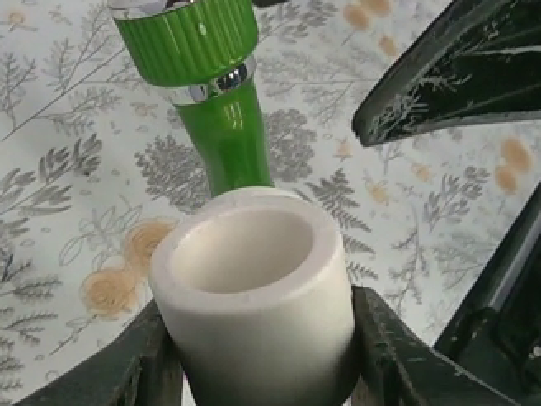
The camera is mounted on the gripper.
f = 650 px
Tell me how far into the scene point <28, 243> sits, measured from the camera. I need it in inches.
14.0

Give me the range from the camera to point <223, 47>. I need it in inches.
6.9

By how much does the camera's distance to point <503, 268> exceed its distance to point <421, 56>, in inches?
14.1

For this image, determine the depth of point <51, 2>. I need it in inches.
17.2

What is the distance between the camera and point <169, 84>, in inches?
7.0

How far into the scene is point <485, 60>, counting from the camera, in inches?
7.3

